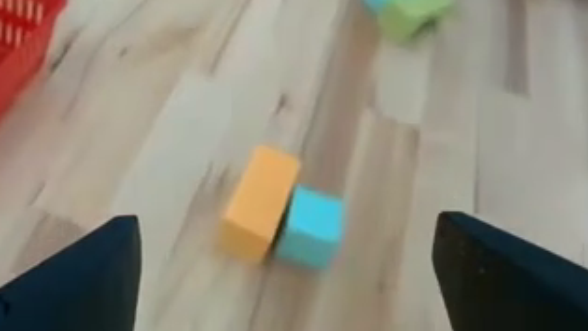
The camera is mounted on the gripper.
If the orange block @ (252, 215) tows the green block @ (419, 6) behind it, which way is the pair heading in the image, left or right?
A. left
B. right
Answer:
A
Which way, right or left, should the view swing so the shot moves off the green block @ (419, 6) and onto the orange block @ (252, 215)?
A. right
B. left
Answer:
B
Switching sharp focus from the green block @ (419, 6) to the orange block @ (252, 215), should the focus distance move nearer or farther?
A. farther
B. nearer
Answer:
B
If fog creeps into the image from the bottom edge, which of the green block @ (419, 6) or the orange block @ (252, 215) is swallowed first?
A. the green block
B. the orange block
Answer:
B
